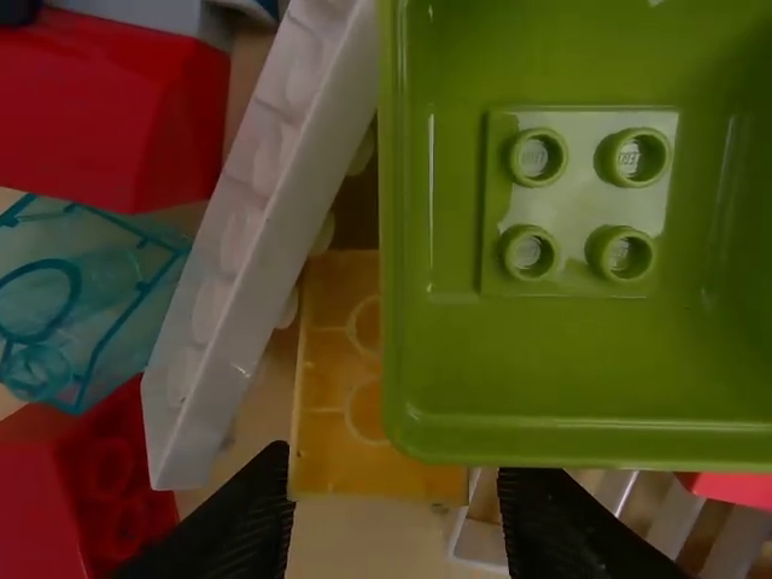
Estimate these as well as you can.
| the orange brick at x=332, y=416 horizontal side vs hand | Left. |
